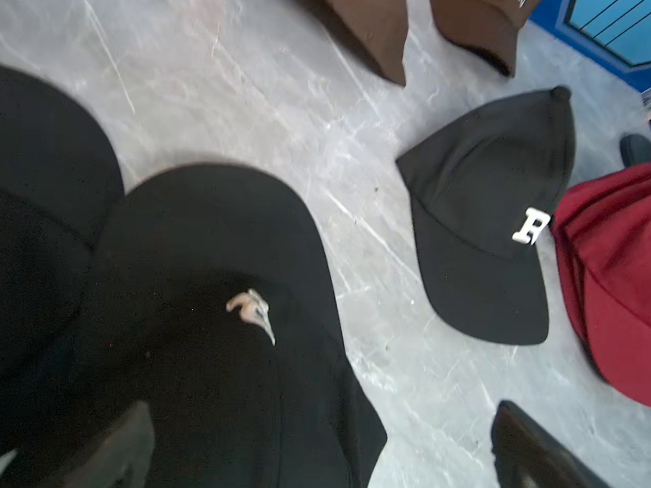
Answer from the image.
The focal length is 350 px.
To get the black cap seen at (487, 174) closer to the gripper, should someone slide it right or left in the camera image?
Left
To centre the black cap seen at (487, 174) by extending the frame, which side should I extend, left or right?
Right
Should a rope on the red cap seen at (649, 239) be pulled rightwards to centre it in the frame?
No
